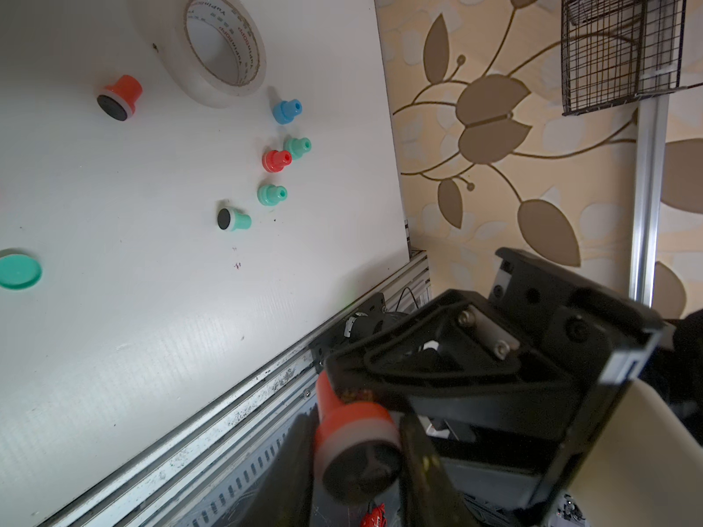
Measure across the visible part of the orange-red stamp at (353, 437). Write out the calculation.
Real size ~ 2.3 cm
Edges: (315, 436), (399, 440)
Size in the image = sqrt((399 - 315)**2 + (440 - 436)**2) = 84 px
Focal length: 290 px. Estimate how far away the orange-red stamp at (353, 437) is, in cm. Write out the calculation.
Distance = focal length * real size / size in the image = 290 * 2.3 / 84 = 7.9 cm
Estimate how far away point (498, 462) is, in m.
0.116
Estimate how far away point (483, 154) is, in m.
0.608
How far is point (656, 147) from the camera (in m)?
0.429
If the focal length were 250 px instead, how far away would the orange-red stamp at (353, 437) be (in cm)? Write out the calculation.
Distance = focal length * real size / size in the image = 250 * 2.3 / 84 = 6.8 cm
